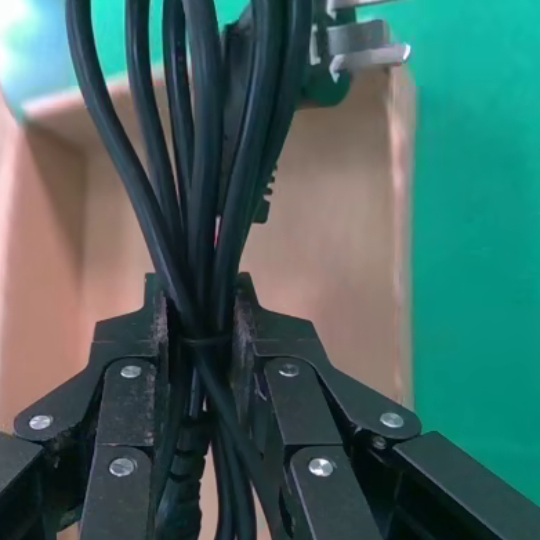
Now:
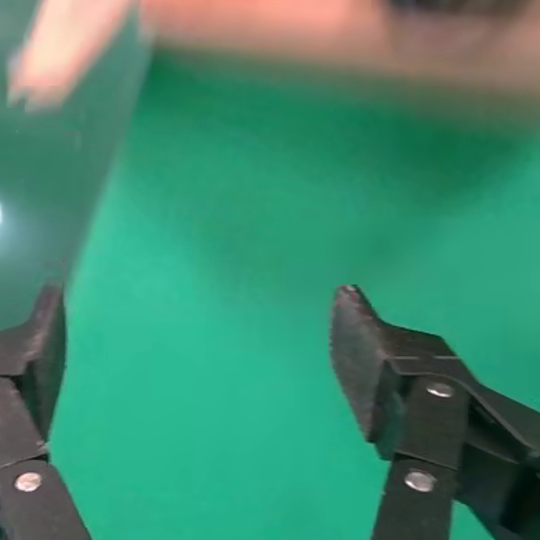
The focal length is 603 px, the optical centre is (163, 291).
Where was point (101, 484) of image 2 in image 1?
out of view
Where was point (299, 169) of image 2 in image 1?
out of view
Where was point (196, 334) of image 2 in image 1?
out of view
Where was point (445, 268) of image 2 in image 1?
out of view
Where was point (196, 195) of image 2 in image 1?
out of view
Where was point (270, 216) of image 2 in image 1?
out of view
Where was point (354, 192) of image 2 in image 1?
out of view
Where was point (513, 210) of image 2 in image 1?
out of view
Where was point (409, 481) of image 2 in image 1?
on the gripper
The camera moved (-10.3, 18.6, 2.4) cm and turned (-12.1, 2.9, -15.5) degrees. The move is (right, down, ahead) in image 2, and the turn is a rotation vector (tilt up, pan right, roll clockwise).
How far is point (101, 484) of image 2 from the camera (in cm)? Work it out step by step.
Same point in image 1: out of view, so can't triangulate
Estimated depth: about 34.1 cm
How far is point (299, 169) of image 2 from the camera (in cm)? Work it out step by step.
Same point in image 1: out of view, so can't triangulate
Estimated depth: about 28.8 cm
